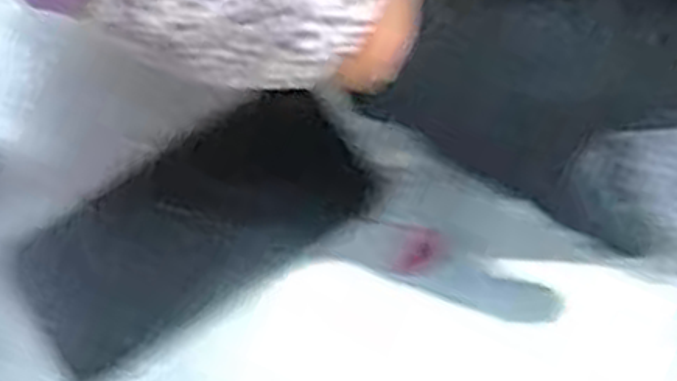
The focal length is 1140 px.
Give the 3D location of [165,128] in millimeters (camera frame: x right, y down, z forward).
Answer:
(-82, -30, 542)

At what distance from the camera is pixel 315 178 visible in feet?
1.762

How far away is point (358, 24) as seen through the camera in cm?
41.3

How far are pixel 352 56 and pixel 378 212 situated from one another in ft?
0.436

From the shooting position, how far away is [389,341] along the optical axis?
0.534m

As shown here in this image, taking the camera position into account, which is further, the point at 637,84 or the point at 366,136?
the point at 366,136

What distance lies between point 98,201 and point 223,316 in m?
0.080

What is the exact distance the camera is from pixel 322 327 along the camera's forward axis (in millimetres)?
529

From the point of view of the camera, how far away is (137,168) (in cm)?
53.8

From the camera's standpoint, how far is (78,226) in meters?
0.529

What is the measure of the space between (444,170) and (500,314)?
0.071 m

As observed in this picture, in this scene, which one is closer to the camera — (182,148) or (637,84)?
(637,84)

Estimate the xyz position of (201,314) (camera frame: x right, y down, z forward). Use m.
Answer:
(-0.062, 0.057, 0.522)

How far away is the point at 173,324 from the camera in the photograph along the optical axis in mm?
520

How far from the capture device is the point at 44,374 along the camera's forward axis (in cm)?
50.9

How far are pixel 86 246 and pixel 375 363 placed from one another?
0.144 metres

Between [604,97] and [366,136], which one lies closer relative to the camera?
[604,97]

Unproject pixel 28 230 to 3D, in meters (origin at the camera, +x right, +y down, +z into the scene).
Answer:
(-0.144, 0.019, 0.526)

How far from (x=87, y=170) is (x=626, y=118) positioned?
248mm

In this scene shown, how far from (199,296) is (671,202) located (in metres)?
0.208

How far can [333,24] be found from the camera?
41.0 centimetres
